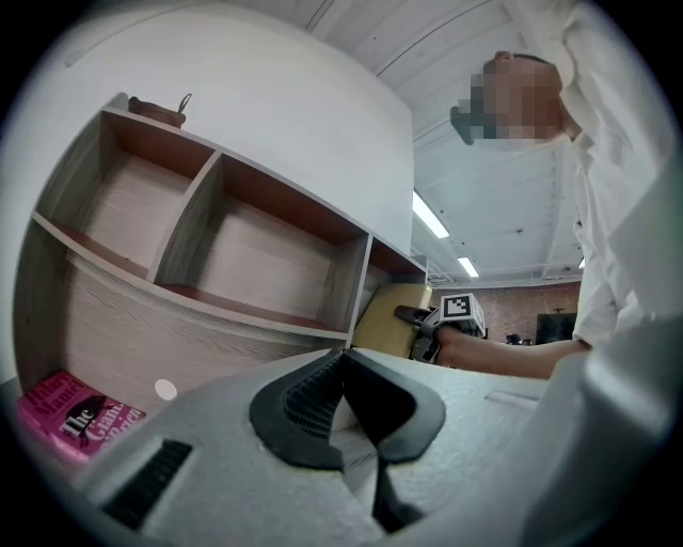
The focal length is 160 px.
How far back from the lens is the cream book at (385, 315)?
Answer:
421 millimetres
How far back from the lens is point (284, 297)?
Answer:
344 millimetres
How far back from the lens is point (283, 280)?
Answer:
347 millimetres
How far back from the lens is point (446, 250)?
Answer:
3178 millimetres
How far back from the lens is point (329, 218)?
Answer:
316 millimetres
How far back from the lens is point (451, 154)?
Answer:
1351 millimetres
